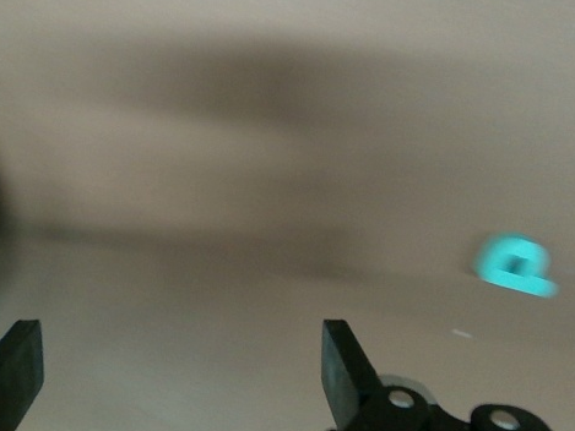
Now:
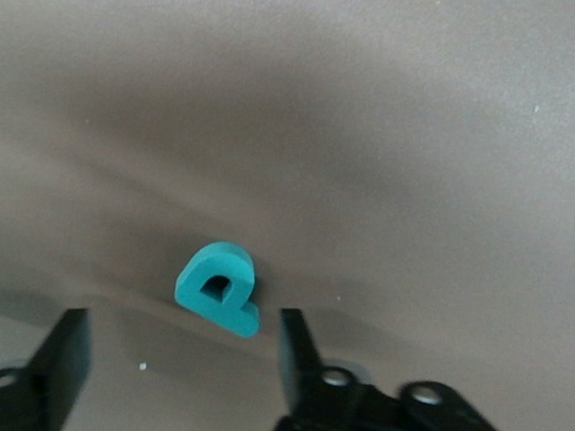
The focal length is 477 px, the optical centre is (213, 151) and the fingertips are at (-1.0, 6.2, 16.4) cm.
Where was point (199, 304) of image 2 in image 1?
[505, 279]
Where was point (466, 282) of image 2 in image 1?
out of view
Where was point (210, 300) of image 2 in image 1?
[513, 275]
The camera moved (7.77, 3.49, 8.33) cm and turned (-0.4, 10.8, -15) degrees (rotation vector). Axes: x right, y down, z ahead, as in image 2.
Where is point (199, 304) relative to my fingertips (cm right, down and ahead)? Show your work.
Match in image 1: (505, 279)
Lens distortion: small
With the camera's turn undone = (505, 279) rotated by (0.4, -10.8, 15) degrees = (356, 319)
Shift in x = 356 − 199 = 157 px
Pixels from centre = 356 − 213 = 143 px
Depth = (focal length × move right − pixels from centre × move ahead) / shift = (477 × 7.77 − 143 × 8.33) / 157 = (3706.29 − 1191.19) / 157 = 2515.1 / 157 = 16.0 cm
Right of the camera = (x − centre x) × depth / focal length = (199 − 213) × 16.0 / 477 = -0.5 cm
Down from the camera = (y − centre y) × depth / focal length = (304 − 151) × 16.0 / 477 = 5.1 cm
Offset = (right, down, depth) − fingertips = (-0.5, 5.1, 16.0) − (-1.0, 6.2, 16.4) = (0.5, -1.1, -0.4) cm
If I closed now, would that point be between the fingertips? maybe
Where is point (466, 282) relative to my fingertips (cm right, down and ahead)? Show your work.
Match in image 1: out of view, so can't triangulate
Depth by eye ≈ 16.3 cm
Right of the camera = (x − centre x) × depth / focal length = (466 − 213) × 16.3 / 477 = 8.6 cm
Down from the camera = (y − centre y) × depth / focal length = (282 − 151) × 16.3 / 477 = 4.5 cm
Offset = (right, down, depth) − fingertips = (8.6, 4.5, 16.3) − (-1.0, 6.2, 16.4) = (9.6, -1.7, -0.1) cm
If I closed now, would that point be between the fingertips? no
